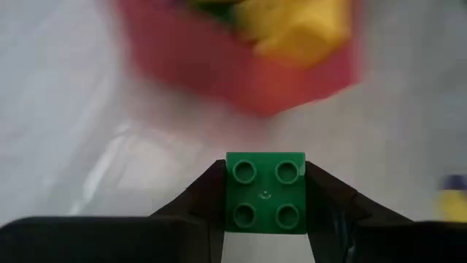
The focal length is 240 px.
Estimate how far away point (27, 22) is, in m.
0.12
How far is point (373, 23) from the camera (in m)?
0.27
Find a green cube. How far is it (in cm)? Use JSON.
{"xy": [265, 197], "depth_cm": 8.7}
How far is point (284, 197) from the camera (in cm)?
8.7
